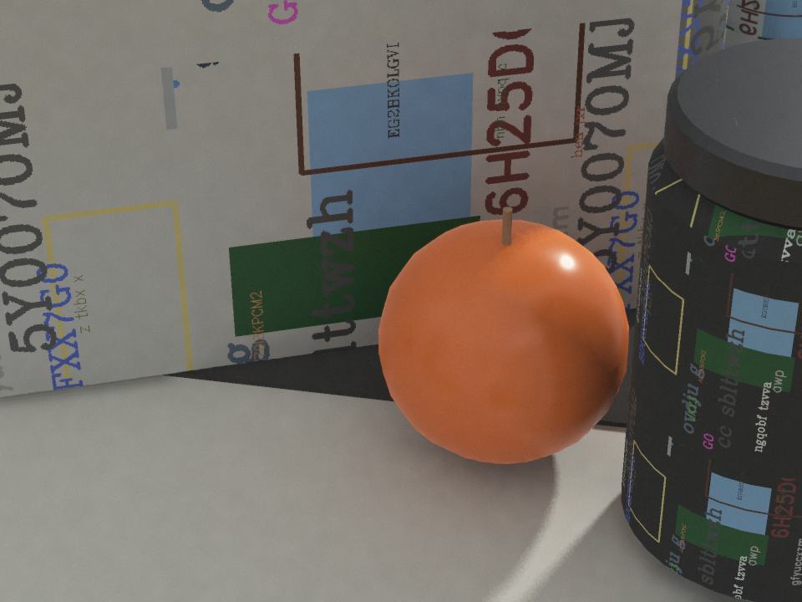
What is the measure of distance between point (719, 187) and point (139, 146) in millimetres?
169

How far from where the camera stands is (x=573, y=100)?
0.490m

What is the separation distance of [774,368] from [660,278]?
3.3 centimetres

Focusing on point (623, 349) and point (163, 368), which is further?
point (163, 368)

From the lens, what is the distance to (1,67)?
1.458ft

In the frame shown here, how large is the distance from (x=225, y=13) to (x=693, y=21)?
20.0cm

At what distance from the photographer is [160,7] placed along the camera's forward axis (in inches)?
17.55

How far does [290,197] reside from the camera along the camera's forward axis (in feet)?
1.593

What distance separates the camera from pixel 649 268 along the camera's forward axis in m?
0.402

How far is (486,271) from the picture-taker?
443 millimetres

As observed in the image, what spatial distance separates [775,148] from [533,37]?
123 mm

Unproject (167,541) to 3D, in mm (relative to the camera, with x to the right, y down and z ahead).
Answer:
(-61, 63, 451)

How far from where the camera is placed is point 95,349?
498 millimetres

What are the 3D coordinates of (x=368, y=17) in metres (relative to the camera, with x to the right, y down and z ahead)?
(-0.009, -0.075, 0.461)

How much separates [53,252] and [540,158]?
0.460ft

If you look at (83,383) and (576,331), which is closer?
(576,331)

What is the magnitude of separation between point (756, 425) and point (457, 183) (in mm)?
137

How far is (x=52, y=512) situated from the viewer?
0.461 m

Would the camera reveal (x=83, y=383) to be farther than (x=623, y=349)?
Yes

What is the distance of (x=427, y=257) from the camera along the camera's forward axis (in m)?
0.455

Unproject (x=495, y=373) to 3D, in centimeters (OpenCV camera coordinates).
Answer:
(2.4, 1.8, 43.6)
